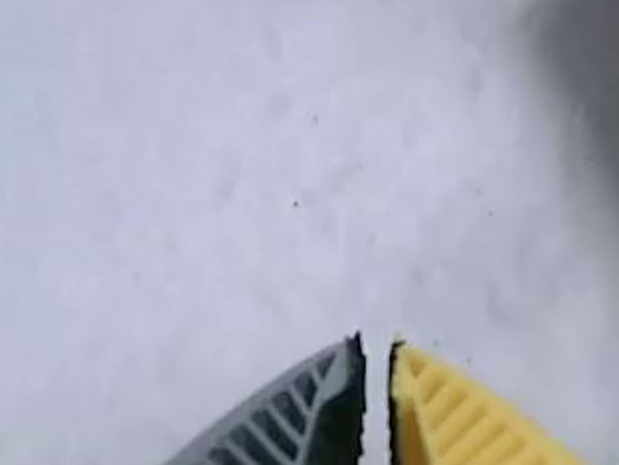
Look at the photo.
does the point at 244,0 sit further than 0.1 m away from the lens
(Y/N)
Y

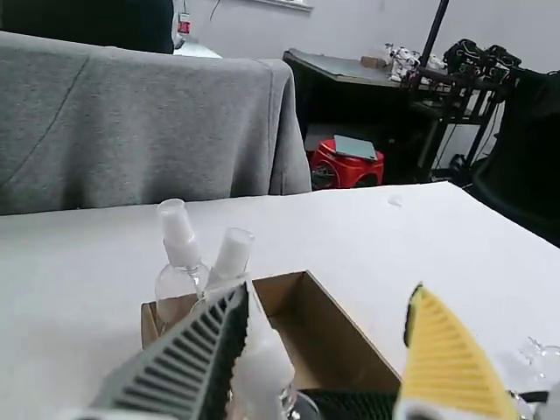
does the point at 31,136 sit further than 0.8 m away from the lens
(Y/N)
N

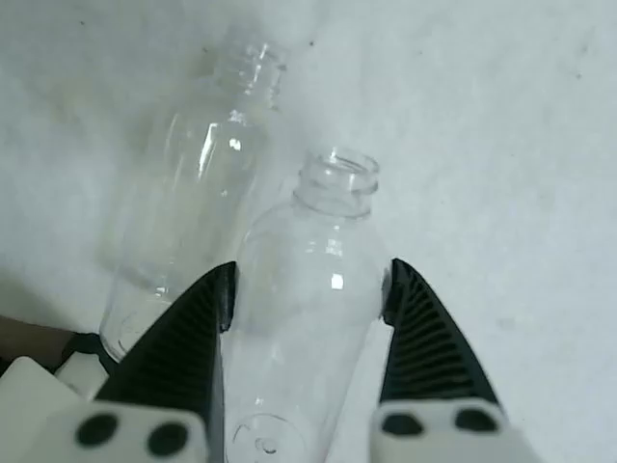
does the point at 254,52 sit further than 0.3 m away from the lens
(Y/N)
N

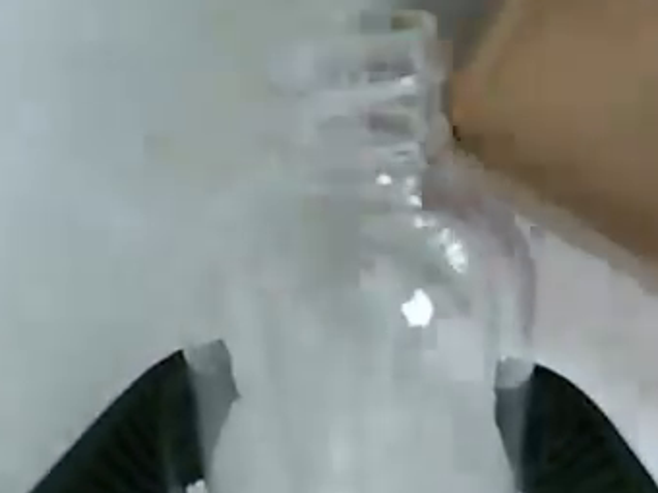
does the point at 22,107 sit further than 0.6 m away from the lens
(Y/N)
N

